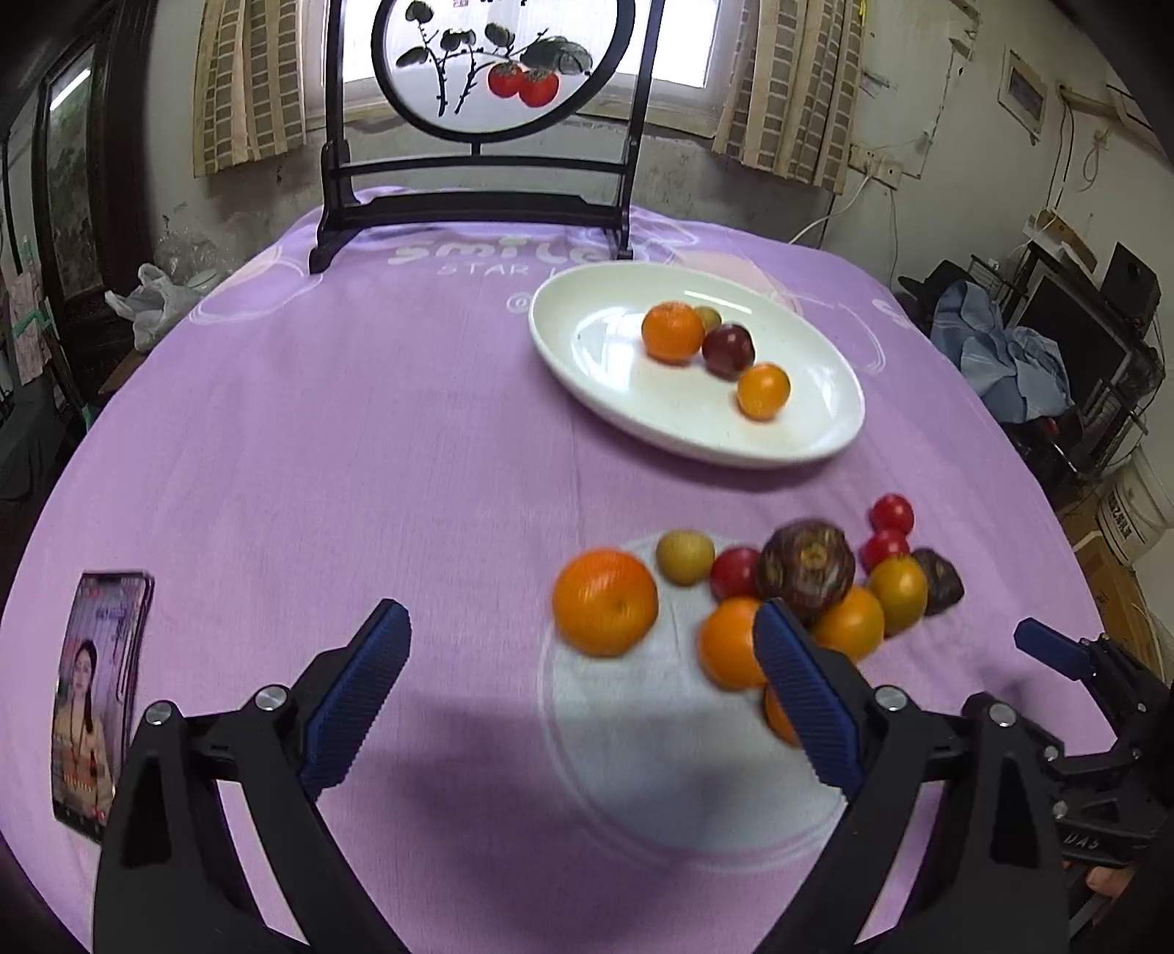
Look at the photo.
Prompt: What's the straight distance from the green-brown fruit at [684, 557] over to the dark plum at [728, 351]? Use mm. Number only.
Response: 171

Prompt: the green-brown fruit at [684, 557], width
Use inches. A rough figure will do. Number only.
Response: 1

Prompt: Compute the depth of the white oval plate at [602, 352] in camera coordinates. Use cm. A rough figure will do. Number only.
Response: 32

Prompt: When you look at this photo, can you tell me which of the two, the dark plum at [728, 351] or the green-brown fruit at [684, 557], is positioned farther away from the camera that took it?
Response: dark plum

